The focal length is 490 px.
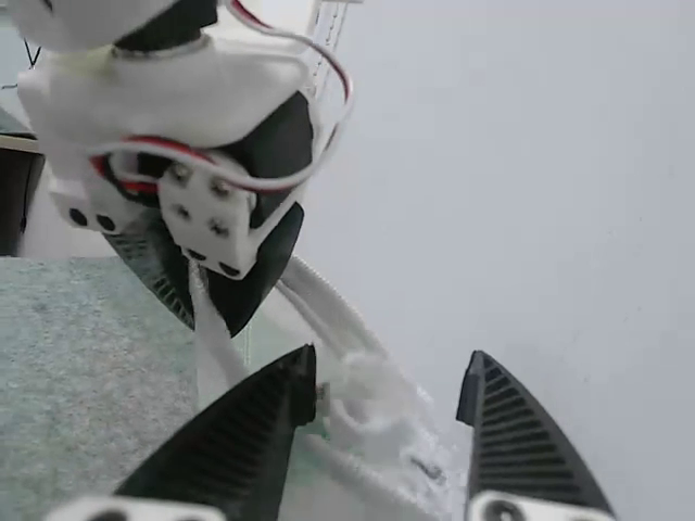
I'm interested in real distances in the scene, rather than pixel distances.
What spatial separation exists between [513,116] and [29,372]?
1.328 ft

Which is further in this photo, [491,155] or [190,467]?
[491,155]

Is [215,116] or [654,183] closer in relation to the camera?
[215,116]

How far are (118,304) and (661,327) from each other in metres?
0.45

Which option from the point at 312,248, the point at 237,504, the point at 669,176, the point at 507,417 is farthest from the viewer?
the point at 312,248

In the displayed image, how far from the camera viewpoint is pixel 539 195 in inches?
14.40

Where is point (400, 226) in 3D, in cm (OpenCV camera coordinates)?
(3.9, -3.1, 43.9)

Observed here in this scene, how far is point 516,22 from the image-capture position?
387mm

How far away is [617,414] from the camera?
33.7cm

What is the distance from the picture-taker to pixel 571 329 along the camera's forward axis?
0.35 metres

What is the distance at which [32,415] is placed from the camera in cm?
31.7

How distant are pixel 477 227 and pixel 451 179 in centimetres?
4.7

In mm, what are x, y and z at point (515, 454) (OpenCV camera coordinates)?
(29, 36, 90)

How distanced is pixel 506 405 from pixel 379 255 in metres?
0.35

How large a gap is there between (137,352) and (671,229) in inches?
16.03

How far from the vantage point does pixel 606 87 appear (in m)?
0.34

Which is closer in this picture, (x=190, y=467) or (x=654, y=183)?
(x=190, y=467)

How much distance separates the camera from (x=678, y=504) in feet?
1.04

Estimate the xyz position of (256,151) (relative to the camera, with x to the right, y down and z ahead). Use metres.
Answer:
(-0.029, -0.032, 0.143)

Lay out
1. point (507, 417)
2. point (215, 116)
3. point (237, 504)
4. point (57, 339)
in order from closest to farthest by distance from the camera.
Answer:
1. point (237, 504)
2. point (507, 417)
3. point (215, 116)
4. point (57, 339)

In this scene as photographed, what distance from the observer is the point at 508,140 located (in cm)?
38.2

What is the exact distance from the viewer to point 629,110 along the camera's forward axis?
0.33 m

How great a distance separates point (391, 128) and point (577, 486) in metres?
0.40
